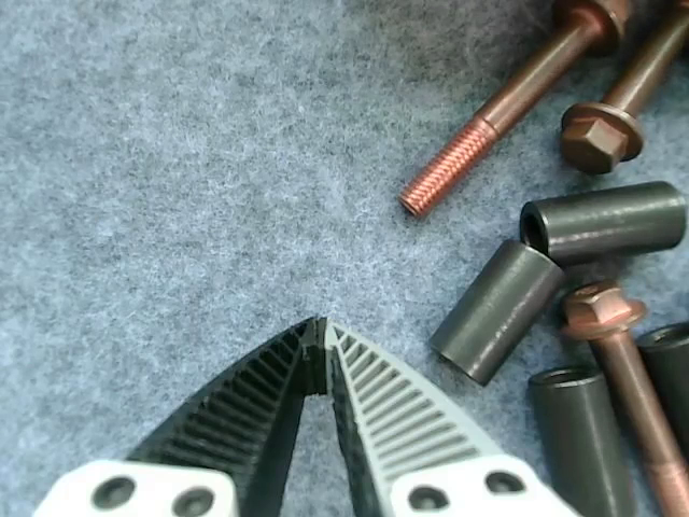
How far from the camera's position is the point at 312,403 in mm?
122

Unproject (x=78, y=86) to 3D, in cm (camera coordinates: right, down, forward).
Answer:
(-6.7, -4.3, 12.8)

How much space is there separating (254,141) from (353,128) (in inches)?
1.01

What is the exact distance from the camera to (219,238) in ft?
0.410

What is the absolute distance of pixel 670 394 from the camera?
11.0 centimetres

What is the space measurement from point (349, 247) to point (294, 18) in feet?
0.198

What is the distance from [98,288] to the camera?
0.412 feet

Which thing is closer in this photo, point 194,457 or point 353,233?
point 194,457

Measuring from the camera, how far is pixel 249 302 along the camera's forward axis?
4.88 inches

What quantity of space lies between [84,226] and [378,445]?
9.3 centimetres

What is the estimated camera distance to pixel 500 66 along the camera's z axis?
0.406 ft

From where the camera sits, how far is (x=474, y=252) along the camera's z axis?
0.123 metres

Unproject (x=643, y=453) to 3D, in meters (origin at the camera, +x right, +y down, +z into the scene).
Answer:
(0.072, 0.047, 0.114)

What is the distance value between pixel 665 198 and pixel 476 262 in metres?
0.043

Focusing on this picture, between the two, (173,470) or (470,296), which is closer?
(173,470)

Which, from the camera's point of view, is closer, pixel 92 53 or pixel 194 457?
pixel 194 457

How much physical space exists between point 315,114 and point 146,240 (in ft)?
0.177

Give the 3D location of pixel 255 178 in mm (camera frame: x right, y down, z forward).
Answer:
(-21, -19, 125)

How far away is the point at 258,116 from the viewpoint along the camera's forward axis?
126 millimetres

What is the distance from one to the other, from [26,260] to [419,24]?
0.118 metres

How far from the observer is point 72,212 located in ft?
0.415
